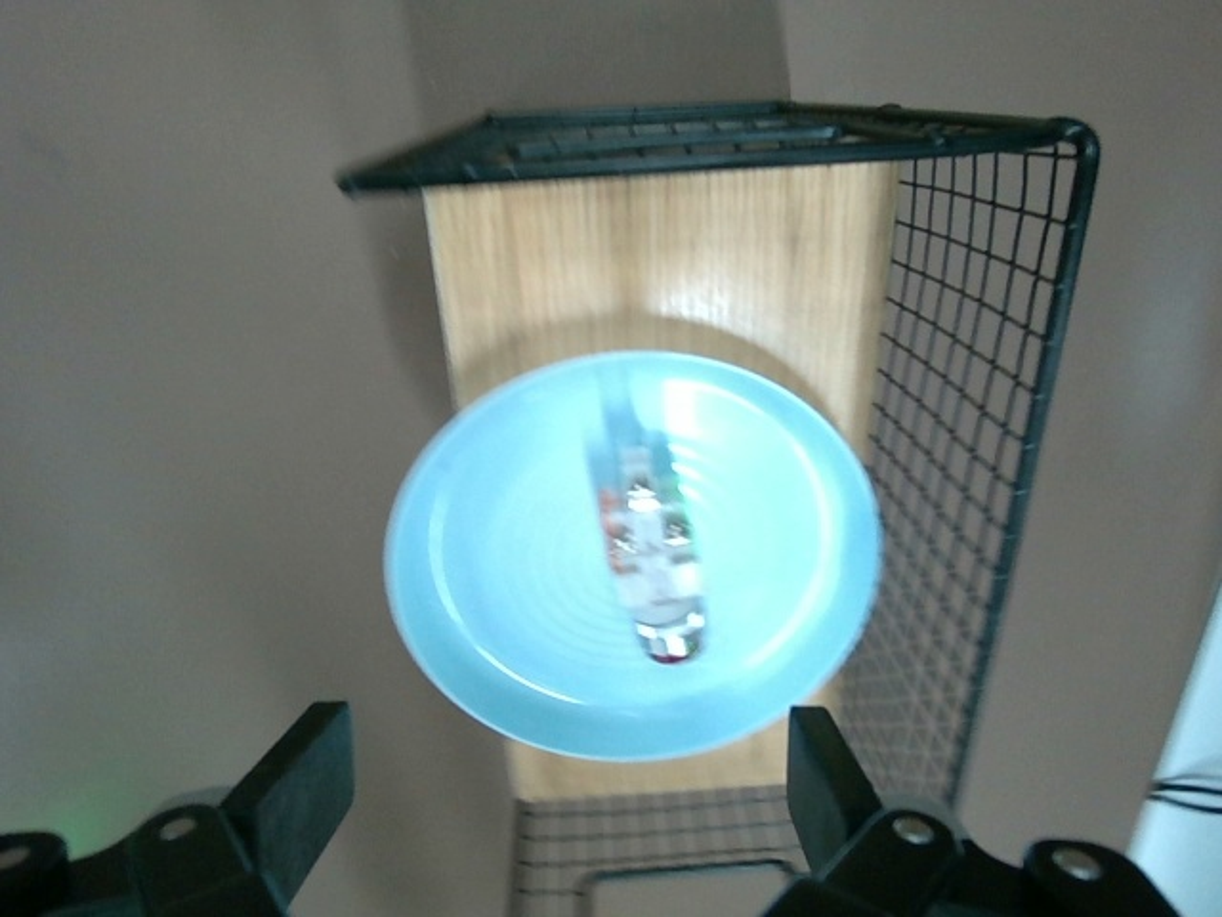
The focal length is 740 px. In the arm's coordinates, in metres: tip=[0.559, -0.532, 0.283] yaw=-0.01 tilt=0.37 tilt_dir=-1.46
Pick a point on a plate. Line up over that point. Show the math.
Plate: pixel (506, 610)
Where the gripper would land: (572, 483)
Gap right in the picture ≈ -0.030 m
Gap up in the picture ≈ -0.058 m
Picture right, in the arm's axes = (cos(yaw), sin(yaw)) = (cos(-0.01), sin(-0.01)) = (1.000, -0.010)
Picture up, in the arm's axes = (-sin(yaw), cos(yaw)) = (0.010, 1.000)
Move = gap right · picture right + gap up · picture up = -0.030 · (1.000, -0.010) + (-0.058) · (0.010, 1.000) = (-0.031, -0.058) m
Goal = tip + move = (0.559, -0.532) + (-0.031, -0.058) = (0.528, -0.590) m
Length of the move = √((-0.031)² + (-0.058)²) = 0.066 m
Lined up before the move (within 0.02 m)? 0.066 ≥ 0.02, so no
